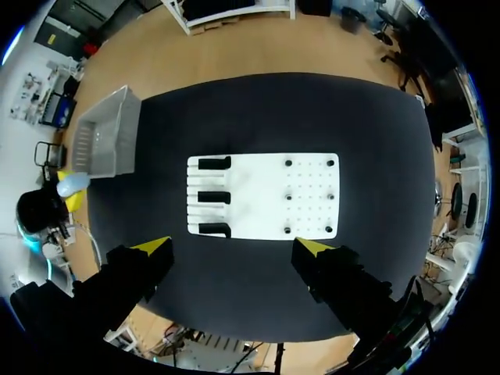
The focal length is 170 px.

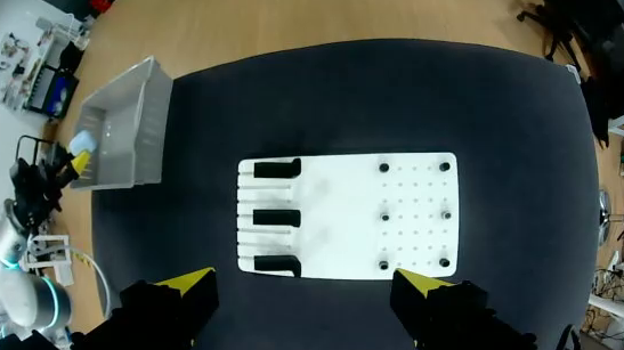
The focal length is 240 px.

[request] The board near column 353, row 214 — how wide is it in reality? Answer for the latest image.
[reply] 0.159 metres
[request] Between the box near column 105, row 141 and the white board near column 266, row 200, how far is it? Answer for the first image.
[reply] About 0.546 metres, straight-line.
